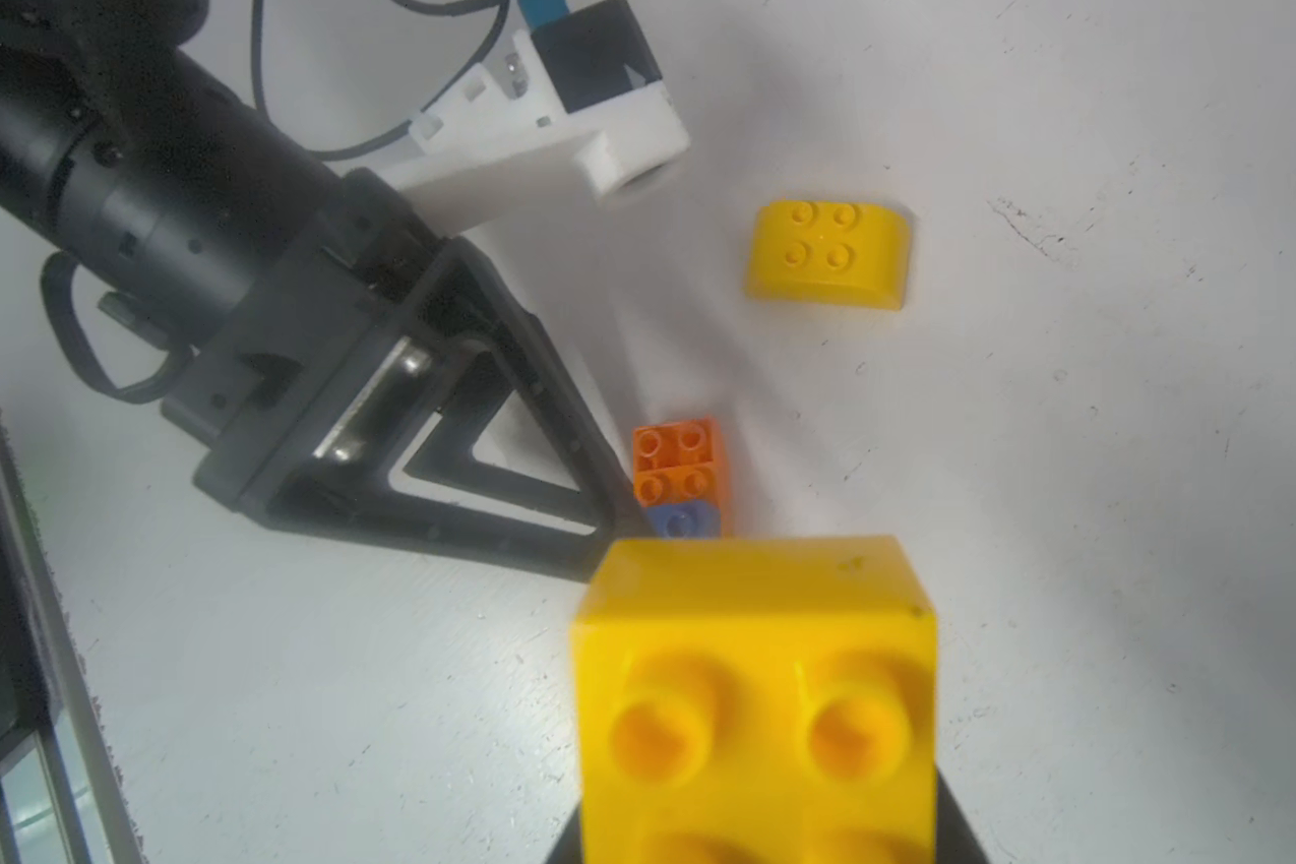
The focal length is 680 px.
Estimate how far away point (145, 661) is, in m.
0.285
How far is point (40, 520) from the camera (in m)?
0.319
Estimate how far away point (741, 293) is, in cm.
26.7
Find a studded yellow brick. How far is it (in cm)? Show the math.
Position in the image: (756, 655)
Opposite edges: (580, 754), (933, 754)
Size in the image = 933 - 580 = 353 px
Physical size: about 3.3 cm
Distance = focal length * physical size / size in the image = 680 * 3.3 / 353 = 6.4 cm
